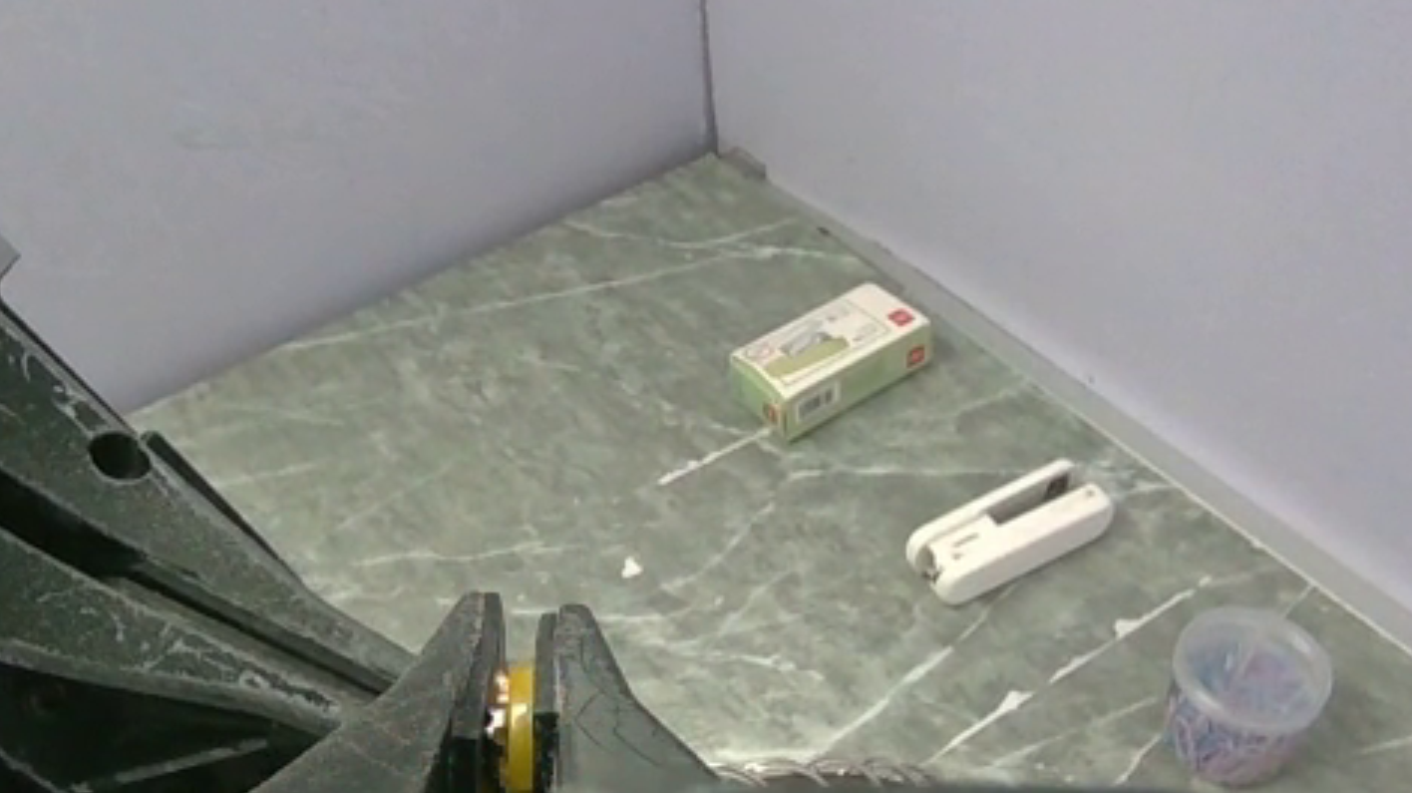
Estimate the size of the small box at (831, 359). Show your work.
Real span ≈ 11.8 cm
Opposite edges: (746, 404), (918, 314)
Span in pixels = √((918 - 746)² + (404 - 314)²) = 194 px
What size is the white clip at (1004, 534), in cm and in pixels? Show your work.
Real span ≈ 10.2 cm
Opposite edges: (924, 575), (1098, 488)
Span in pixels = √((1098 - 924)² + (575 - 488)²) = 195 px
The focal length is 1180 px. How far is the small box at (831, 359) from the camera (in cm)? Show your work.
Distance = focal length · real span / span in pixels = 1180 · 11.8 / 194 = 71.8 cm
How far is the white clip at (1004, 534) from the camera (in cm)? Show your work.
Distance = focal length · real span / span in pixels = 1180 · 10.2 / 195 = 61.7 cm
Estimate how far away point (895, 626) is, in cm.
59.9
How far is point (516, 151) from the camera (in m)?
0.874
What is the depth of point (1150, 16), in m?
0.554
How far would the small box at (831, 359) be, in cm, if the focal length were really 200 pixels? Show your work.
Distance = focal length · real span / span in pixels = 200 · 11.8 / 194 = 12.2 cm
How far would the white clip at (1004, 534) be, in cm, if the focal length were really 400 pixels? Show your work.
Distance = focal length · real span / span in pixels = 400 · 10.2 / 195 = 20.9 cm
